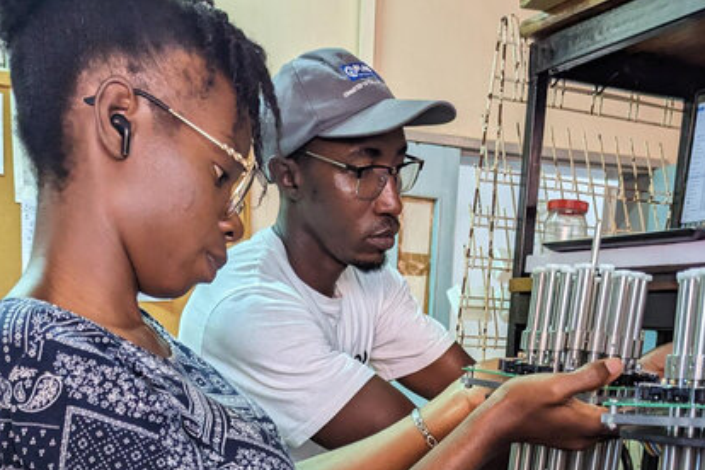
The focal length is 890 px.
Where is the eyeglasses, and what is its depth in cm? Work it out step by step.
Location: (218, 143)
Edge pixels: (133, 89), (251, 186)
Apparent size = √((251 − 133)² + (186 − 89)²) = 153 px
True size ≈ 16.4 cm
Depth = focal length × true size / apparent size = 890 × 16.4 / 153 = 95.4 cm
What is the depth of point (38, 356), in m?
0.804
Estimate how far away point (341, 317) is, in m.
1.488
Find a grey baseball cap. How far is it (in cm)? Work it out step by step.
Location: (339, 103)
Edge pixels: (278, 103), (453, 106)
Apparent size = √((453 − 278)² + (106 − 103)²) = 175 px
True size ≈ 27.2 cm
Depth = focal length × true size / apparent size = 890 × 27.2 / 175 = 138.3 cm
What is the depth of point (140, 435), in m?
0.809
